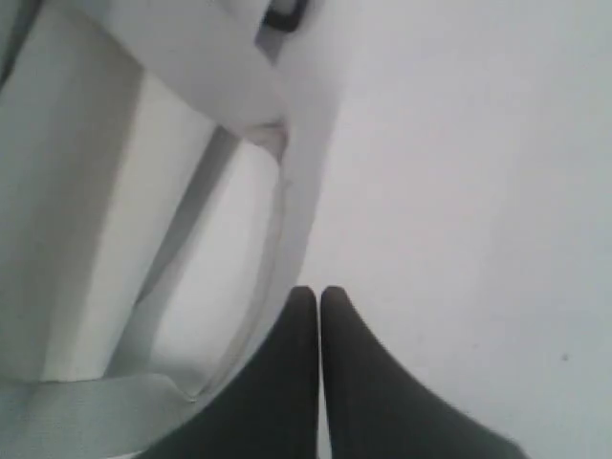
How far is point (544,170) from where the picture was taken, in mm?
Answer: 207 mm
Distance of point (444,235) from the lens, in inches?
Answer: 8.6 in
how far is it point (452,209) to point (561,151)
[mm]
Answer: 51 mm
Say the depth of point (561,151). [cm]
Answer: 20.5 cm
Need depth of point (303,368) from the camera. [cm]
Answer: 8.1 cm
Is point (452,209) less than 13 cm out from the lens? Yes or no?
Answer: no
